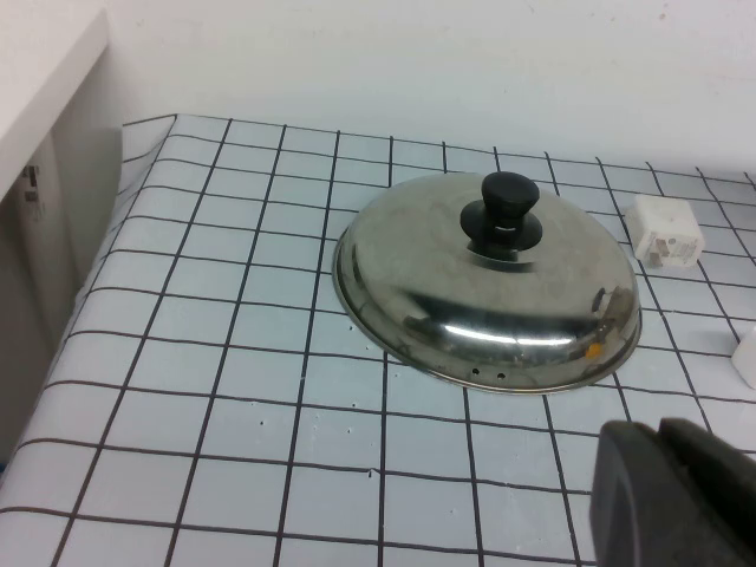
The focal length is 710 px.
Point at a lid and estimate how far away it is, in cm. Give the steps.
Pixel: (504, 292)
Edges: (336, 282), (636, 282)
Size in the image = 636 − 336 = 300 px
Physical size ≈ 21.1 cm
Distance from the camera = focal length × physical size / size in the image = 710 × 21.1 / 300 = 49.9 cm
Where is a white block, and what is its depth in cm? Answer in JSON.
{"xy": [663, 227], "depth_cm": 57.4}
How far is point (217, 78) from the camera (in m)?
0.675
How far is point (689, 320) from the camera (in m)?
0.524
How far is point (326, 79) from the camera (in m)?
0.676
